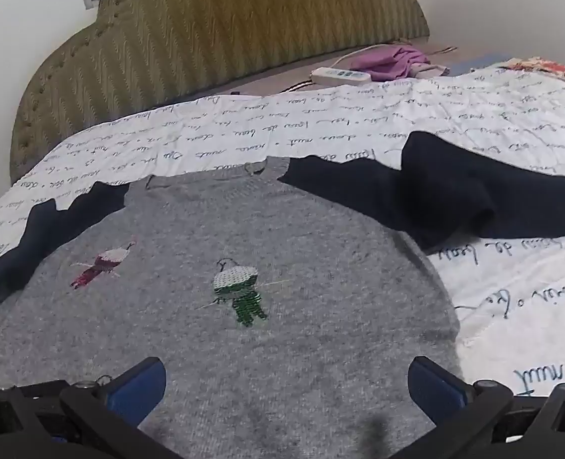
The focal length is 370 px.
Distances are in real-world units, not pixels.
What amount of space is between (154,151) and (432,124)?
1.464 ft

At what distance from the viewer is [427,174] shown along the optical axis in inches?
12.82

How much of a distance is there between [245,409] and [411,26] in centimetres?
217.0

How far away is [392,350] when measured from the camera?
20.0cm

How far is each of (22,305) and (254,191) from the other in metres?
0.273

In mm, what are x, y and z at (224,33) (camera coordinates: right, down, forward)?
(-199, -680, 1155)

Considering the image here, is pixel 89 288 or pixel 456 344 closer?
pixel 456 344

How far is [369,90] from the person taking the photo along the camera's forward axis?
70.8 cm

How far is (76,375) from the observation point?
22.1 cm

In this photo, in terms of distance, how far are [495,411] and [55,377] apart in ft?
0.892

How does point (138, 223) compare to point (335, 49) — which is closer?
point (138, 223)

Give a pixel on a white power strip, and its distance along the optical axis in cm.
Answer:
[340, 75], 96.8 cm

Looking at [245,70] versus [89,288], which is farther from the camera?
[245,70]

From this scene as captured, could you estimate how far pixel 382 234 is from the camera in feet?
1.023

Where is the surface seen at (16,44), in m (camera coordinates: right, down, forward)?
(-0.746, -0.551, 0.767)

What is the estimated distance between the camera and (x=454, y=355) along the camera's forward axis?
196 millimetres

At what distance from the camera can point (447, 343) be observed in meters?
0.203

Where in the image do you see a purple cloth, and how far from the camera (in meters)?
[387,60], 0.984 meters

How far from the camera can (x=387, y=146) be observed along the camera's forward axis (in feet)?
1.534
